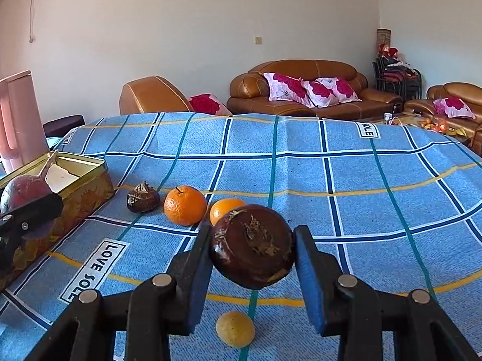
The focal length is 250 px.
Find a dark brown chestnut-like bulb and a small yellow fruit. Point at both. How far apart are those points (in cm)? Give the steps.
Dark brown chestnut-like bulb: at (252, 248), depth ≈ 10.2 cm
Small yellow fruit: at (234, 326), depth ≈ 13.8 cm
Gap in the image plane ≈ 6.9 cm
Depth gap = 13.8 - 10.2 = 3.6 cm
Straight-line distance = √(gap in the image plane² + depth gap²) = √(6.9² + 3.6²) = 7.8 cm
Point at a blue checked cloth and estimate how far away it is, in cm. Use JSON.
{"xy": [410, 211], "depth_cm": 24.7}
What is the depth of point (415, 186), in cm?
27.9
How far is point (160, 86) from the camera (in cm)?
137.8
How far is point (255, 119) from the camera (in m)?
0.421
